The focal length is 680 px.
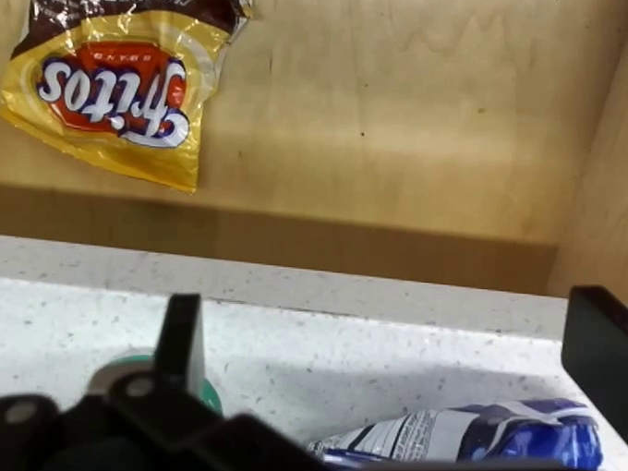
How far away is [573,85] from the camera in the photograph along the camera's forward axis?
36.1 centimetres

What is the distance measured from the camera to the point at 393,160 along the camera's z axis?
377 mm

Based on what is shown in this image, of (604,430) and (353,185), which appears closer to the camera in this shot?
(604,430)

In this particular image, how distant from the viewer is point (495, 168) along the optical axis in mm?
379

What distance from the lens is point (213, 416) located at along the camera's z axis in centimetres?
9.9

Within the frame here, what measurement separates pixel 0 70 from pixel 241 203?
0.486ft

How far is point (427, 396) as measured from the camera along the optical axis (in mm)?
272

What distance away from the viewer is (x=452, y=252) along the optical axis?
39.9 cm

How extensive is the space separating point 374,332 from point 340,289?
2.4 cm

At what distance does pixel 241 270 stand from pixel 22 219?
18.1cm

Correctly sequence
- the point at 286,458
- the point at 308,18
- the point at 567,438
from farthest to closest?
the point at 308,18 > the point at 567,438 > the point at 286,458

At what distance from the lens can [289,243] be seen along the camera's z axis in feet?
1.30

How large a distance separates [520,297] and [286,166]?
14.8 centimetres

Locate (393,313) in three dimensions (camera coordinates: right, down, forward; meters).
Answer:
(0.030, 0.030, 0.264)

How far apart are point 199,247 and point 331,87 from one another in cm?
11.9

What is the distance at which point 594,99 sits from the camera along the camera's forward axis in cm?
36.4

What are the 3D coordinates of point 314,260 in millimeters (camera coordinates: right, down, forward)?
(0, 15, 400)

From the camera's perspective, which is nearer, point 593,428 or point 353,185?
point 593,428

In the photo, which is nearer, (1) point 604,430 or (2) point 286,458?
(2) point 286,458

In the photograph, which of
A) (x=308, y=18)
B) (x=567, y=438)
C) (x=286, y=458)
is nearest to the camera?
(x=286, y=458)

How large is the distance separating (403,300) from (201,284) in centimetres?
8.0

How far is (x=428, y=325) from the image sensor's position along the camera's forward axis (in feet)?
0.86

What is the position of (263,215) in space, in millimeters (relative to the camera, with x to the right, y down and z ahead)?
(-29, -11, 389)
